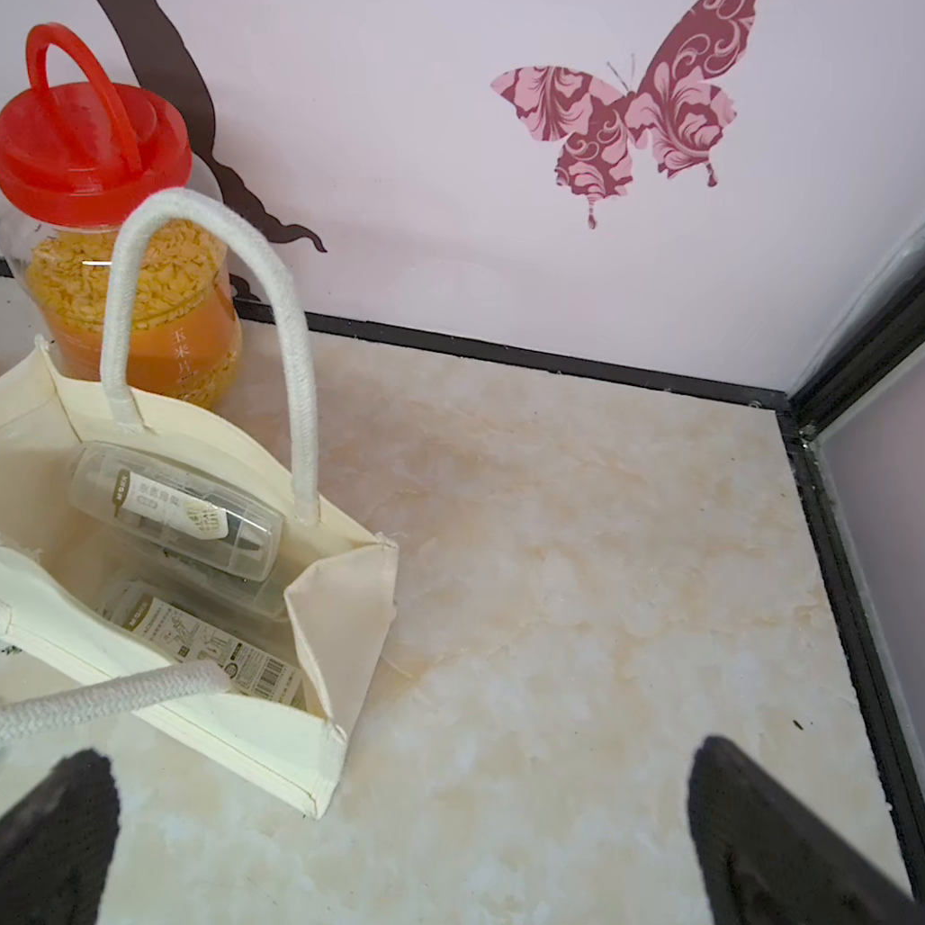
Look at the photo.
Would `dist(the red-lidded jar @ x=85, y=145) < dist(the handle @ x=168, y=204)` evaluate to true, with dist measured from the camera?
No.
If you kept only the pixel columns with index below width / 2, would the handle @ x=168, y=204 still be visible?
Yes.
Is the statement 'the handle @ x=168, y=204 is to the right of the gripper, as the camera sees it' false or true?
False.
To hold on to the red-lidded jar @ x=85, y=145 with a single half-width crop, which side should I cut away, left or right?
Right.
Is the claim 'the handle @ x=168, y=204 is nearer the camera than the red-lidded jar @ x=85, y=145' false?
No.
